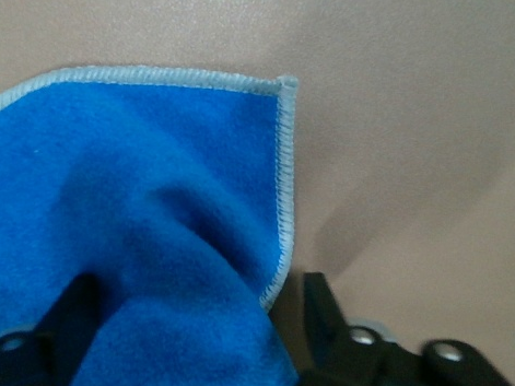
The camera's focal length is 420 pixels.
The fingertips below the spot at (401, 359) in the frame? No.
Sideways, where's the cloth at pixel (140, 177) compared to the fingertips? Roughly 1.7 centimeters to the left for the cloth at pixel (140, 177).
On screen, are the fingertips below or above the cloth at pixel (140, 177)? The fingertips appear below the cloth at pixel (140, 177) in the picture.
